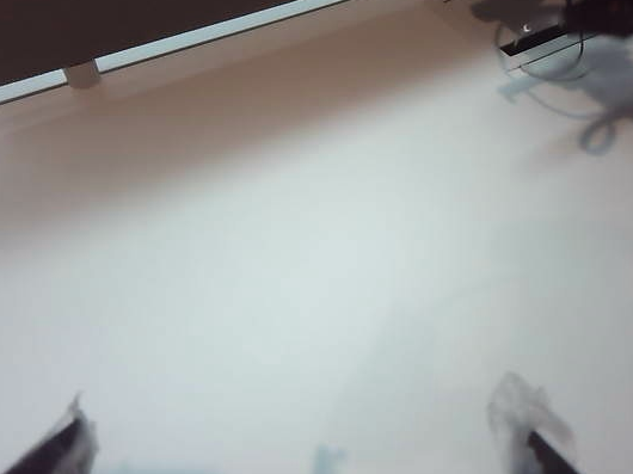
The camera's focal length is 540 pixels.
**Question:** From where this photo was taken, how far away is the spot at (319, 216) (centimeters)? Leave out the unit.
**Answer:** 35.3

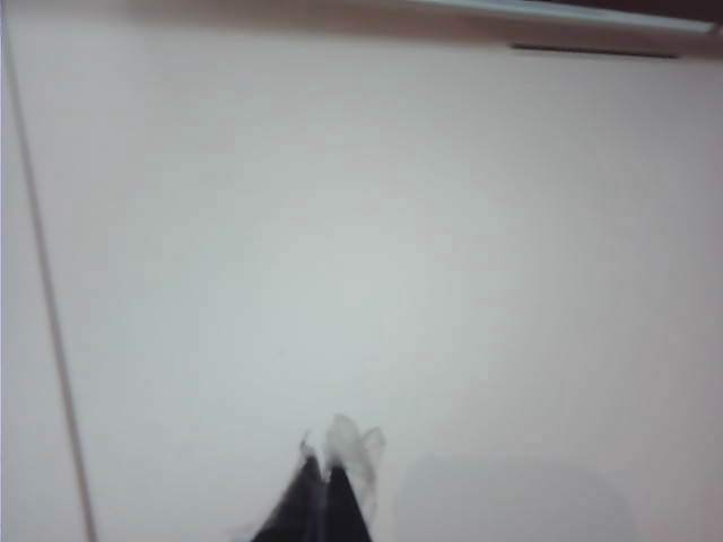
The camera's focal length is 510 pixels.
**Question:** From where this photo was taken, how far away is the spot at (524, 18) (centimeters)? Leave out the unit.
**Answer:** 73.2

